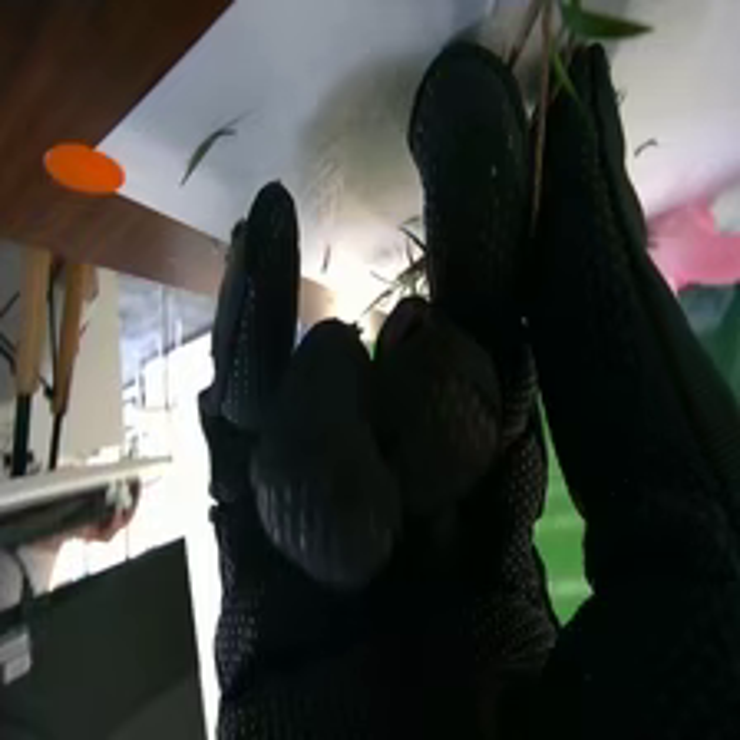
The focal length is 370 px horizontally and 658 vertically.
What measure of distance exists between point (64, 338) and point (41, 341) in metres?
0.200

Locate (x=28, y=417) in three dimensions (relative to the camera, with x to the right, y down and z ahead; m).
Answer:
(-0.566, 0.047, 0.606)

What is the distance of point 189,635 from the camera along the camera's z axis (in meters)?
0.730

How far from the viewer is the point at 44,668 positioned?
0.574 metres

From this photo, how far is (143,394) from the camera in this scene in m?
3.450

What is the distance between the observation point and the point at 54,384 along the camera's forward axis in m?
0.776

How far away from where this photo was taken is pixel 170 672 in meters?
0.697

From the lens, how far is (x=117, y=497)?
71.4 centimetres

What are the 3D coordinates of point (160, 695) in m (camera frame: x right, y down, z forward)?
(-0.393, 0.340, 0.681)

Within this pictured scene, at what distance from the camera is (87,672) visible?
61.1 centimetres

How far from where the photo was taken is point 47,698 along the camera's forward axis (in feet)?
1.877

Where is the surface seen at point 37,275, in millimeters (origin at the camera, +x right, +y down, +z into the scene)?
(-574, -88, 632)

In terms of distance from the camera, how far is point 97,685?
2.025 ft

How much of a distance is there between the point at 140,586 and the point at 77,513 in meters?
0.127
